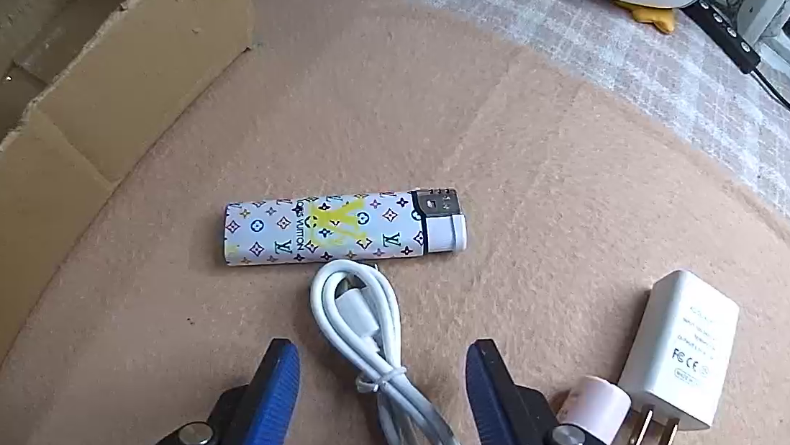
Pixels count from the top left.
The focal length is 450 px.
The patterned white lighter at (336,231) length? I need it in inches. 3.2in or so.
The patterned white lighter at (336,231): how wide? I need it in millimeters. About 22mm across.
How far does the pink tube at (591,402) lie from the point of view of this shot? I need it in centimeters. Approximately 11.5cm.
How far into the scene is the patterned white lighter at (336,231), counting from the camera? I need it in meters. 0.145m.
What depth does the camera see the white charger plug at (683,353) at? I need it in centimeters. Roughly 11.5cm.
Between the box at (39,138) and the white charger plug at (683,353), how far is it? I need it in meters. approx 0.217m
